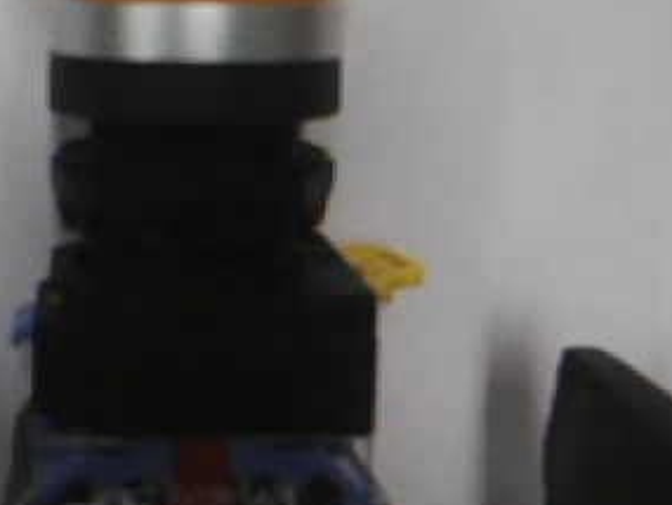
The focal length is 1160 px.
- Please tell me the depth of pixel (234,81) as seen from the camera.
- 4.1 inches
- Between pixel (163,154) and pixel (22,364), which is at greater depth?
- pixel (22,364)
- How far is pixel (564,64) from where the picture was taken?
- 5.7 inches
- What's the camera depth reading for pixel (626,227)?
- 6.0 inches
